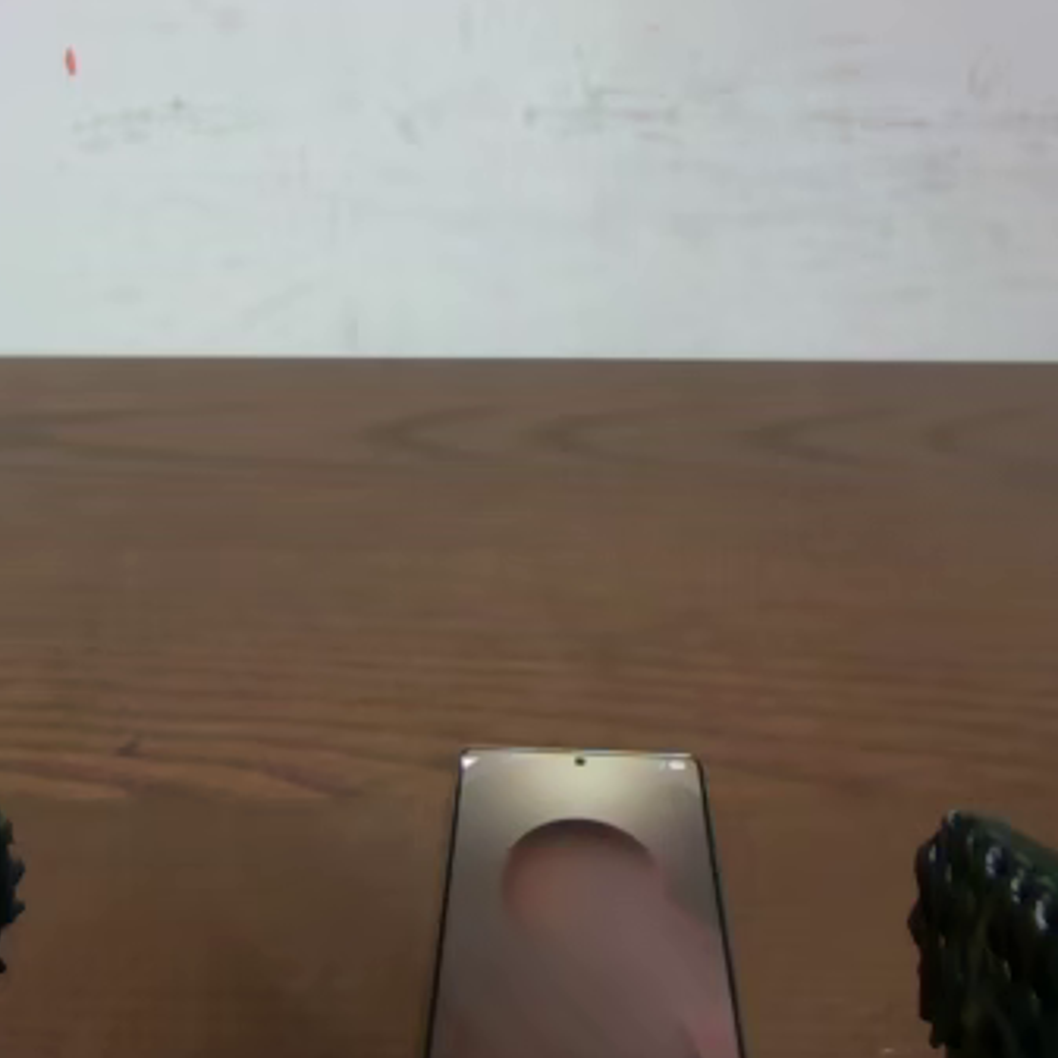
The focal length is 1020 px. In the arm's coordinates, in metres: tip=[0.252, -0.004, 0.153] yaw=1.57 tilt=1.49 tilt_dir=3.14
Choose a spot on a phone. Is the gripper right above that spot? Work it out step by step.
Phone: at (579, 981)
Spot straight below the gripper: below the image
Offset right in the image ≈ 0.032 m
Offset up in the image ≈ 0.095 m
Image right, in the arm's axes = (cos(yaw), sin(yaw)) = (cos(1.57), sin(1.57)) = (0.001, 1.000)
Image up, in the arm's axes = (-sin(yaw), cos(yaw)) = (-1.000, 0.001)
Move = offset right * image right + offset up * image up = 0.032 * (0.001, 1.000) + 0.095 * (-1.000, 0.001) = (-0.095, 0.032) m
Target = tip + move = (0.252, -0.004) + (-0.095, 0.032) = (0.157, 0.028) m
Distance to move = sqrt((-0.095)^2 + 0.032^2) = 0.100 m
Lined up (within 0.02 m)? 0.100 >= 0.02, so no
